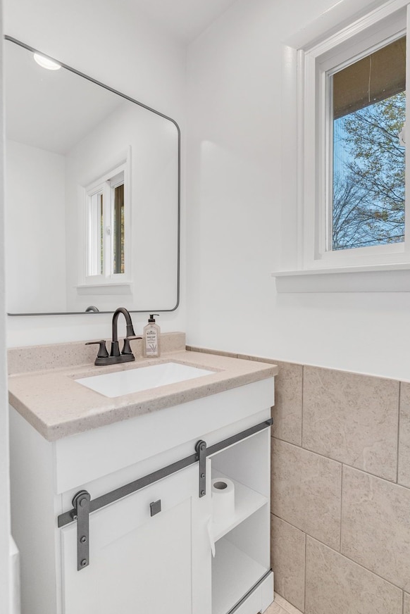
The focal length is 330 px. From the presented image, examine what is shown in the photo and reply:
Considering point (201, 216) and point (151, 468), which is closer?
point (151, 468)

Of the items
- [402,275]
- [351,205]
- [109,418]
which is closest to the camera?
[109,418]

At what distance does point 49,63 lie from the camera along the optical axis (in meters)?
1.20

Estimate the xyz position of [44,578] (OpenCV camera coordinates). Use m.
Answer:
(-0.37, 0.62, 0.73)

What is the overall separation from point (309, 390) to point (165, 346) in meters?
0.72

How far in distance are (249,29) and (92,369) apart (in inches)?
60.4

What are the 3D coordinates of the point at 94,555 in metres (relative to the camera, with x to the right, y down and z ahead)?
(-0.25, 0.56, 0.73)

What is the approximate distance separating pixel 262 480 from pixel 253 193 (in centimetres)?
117

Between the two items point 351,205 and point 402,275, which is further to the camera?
point 351,205

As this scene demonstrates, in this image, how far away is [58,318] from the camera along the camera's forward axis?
49.9 inches

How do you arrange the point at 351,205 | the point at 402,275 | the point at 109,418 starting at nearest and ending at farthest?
the point at 109,418 < the point at 402,275 < the point at 351,205

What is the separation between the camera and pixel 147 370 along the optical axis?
1340mm

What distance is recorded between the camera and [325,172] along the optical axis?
1210 mm

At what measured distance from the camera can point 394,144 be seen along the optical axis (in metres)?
1.06

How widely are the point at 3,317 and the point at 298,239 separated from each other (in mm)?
1105

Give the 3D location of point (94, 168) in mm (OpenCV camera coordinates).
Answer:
(-454, -565, 1347)

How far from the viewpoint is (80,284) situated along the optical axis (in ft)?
4.34

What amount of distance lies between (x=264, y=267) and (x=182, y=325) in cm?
57

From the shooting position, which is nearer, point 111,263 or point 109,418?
point 109,418

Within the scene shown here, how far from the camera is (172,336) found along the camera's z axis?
161cm

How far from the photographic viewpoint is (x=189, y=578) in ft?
3.04

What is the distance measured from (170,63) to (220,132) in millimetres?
474

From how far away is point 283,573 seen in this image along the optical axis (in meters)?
1.25
